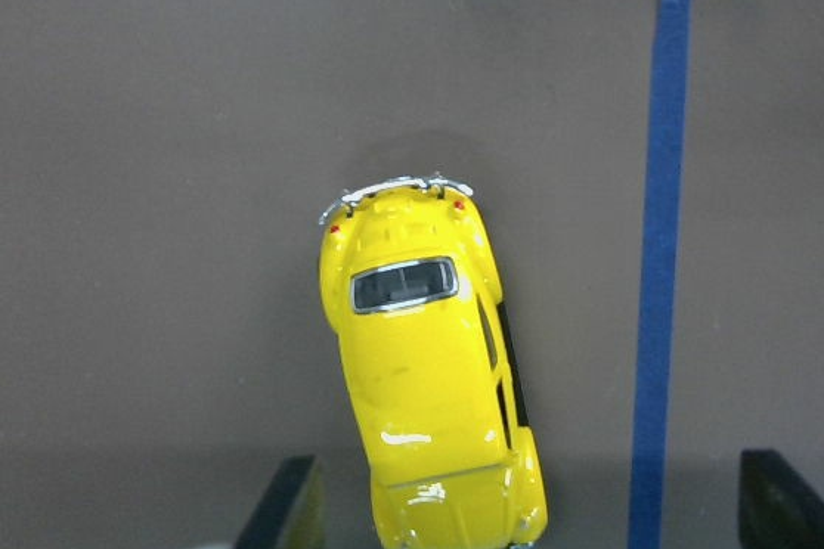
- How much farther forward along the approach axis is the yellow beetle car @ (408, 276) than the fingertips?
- 0.4 inches
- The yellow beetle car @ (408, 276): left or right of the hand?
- Left
